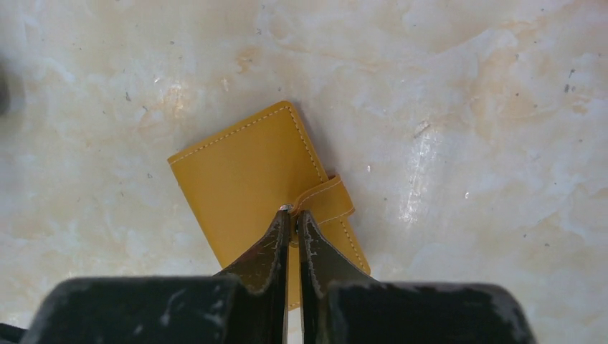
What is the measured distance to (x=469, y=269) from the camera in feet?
0.56

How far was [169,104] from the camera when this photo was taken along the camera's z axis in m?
0.17

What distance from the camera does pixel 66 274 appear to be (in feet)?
0.68

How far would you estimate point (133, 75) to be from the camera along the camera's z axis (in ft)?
0.56

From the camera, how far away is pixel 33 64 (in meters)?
0.18

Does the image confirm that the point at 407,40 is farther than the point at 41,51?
No

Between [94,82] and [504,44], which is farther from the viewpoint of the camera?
[94,82]

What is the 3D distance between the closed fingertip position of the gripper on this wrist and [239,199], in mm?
36

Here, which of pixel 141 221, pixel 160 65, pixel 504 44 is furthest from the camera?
pixel 141 221

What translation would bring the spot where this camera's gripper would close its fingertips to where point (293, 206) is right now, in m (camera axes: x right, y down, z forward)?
(-0.001, -0.004, 0.009)

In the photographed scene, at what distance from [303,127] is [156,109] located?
0.08 metres

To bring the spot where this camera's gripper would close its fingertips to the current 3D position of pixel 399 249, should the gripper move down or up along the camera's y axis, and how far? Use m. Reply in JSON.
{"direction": "down", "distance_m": 0.022}

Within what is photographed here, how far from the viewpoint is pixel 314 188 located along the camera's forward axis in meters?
0.16

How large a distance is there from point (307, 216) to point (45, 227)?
7.22 inches

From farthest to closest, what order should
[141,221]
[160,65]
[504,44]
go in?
[141,221], [160,65], [504,44]

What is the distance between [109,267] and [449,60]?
236 mm

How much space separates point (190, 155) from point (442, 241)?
0.480 ft

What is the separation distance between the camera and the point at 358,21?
0.15 meters

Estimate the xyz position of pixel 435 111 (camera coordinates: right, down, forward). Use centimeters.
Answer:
(6.7, -3.2, 15.7)

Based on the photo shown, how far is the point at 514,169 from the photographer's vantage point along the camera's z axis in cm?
15.8

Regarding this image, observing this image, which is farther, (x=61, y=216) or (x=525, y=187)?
(x=61, y=216)

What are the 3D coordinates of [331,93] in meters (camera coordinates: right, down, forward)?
(0.014, -0.042, 0.161)

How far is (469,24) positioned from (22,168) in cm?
26.8

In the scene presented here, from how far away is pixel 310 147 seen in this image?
0.16 m

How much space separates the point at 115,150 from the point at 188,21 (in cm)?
8.5

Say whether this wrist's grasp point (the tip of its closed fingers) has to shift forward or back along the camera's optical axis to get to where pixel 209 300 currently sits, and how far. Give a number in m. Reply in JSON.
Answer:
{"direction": "back", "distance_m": 0.117}

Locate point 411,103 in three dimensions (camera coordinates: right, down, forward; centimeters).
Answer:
(5.5, -3.6, 15.7)
